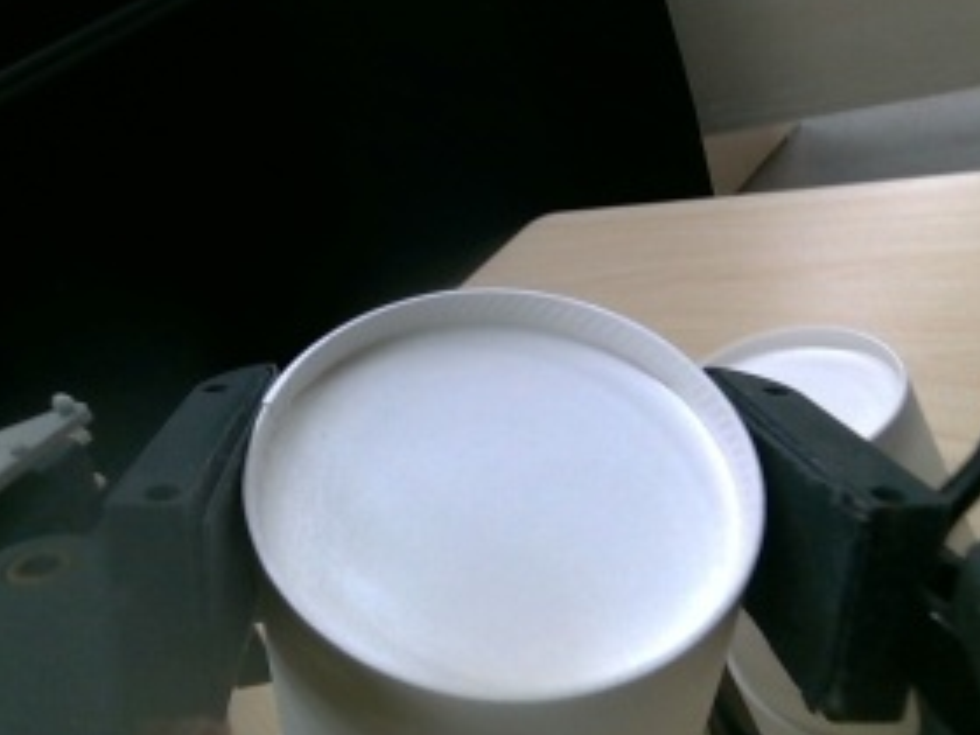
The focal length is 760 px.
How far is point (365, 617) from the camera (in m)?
0.073
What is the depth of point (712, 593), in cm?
7.3
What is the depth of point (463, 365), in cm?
9.6
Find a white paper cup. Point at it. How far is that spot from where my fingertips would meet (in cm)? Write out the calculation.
Where the fingertips would meet: pixel (478, 418), depth ~ 11.2 cm
White paper cup: pixel (505, 505), depth ~ 8.2 cm
Forward = object depth - fingertip depth = 8.2 - 11.2 = -3.0 cm
Right of the fingertips ~ 0.0 cm
Down from the fingertips ~ 0.8 cm
Distance = sqrt(forward**2 + right**2 + down**2) = sqrt((-3.0)**2 + 0.0**2 + 0.8**2) = 3.1 cm
